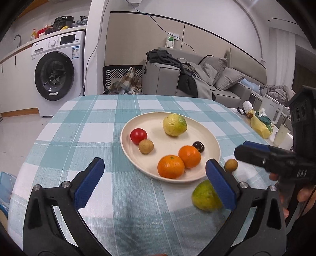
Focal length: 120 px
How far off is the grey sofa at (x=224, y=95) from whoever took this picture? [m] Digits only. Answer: 1.194
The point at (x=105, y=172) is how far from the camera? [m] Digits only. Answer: 0.172
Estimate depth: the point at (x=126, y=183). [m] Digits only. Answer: 0.162
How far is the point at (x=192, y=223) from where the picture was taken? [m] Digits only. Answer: 0.115
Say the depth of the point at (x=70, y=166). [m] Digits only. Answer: 0.163
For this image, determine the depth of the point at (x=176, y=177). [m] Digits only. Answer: 0.158
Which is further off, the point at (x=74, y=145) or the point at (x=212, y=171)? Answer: point at (x=74, y=145)
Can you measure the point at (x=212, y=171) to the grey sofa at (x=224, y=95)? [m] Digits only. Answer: 1.378
